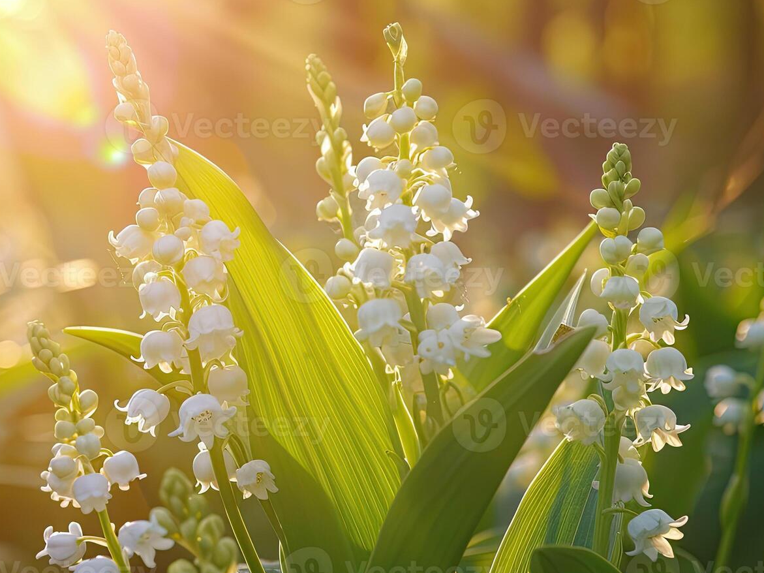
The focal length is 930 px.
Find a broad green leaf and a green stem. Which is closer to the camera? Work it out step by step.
Broad green leaf: pixel (528, 314), depth: about 14.4 cm
Green stem: pixel (744, 447), depth: about 17.2 cm
Comparison: 14.4 < 17.2
Closer: broad green leaf
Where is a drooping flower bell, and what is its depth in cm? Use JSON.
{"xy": [202, 419], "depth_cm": 12.4}
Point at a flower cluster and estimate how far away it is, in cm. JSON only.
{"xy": [629, 359], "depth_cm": 12.1}
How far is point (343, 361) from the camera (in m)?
0.144
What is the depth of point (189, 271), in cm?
12.5
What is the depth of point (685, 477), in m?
0.239
